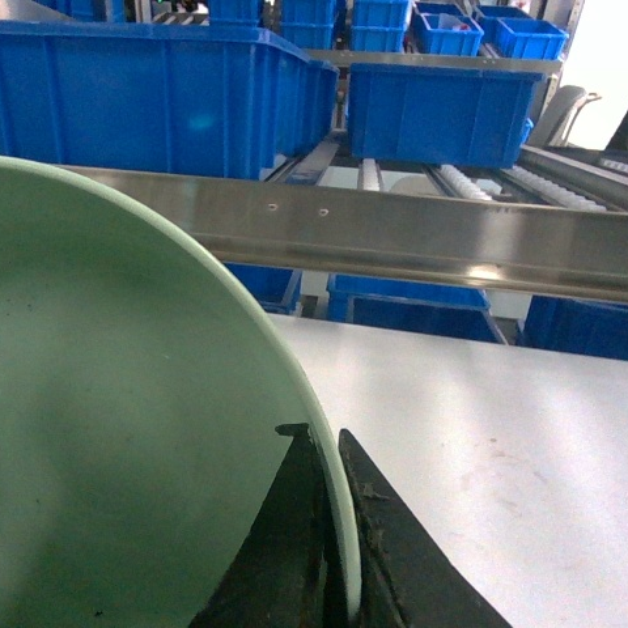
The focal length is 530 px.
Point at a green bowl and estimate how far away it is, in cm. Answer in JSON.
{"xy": [72, 389], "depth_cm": 12.3}
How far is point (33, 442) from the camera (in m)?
0.126
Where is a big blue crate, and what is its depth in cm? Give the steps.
Position in the image: (412, 114)
Endpoints: (349, 111), (525, 120)
Size in the image = √((525 − 349)² + (120 − 111)²) = 176 px
True size ≈ 32.0 cm
Distance from the camera = focal length × true size ÷ size in the image = 530 × 32.0 ÷ 176 = 96.4 cm
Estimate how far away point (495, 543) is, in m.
0.424
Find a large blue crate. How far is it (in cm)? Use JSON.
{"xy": [603, 330], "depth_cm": 85.8}
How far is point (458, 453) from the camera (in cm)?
50.3
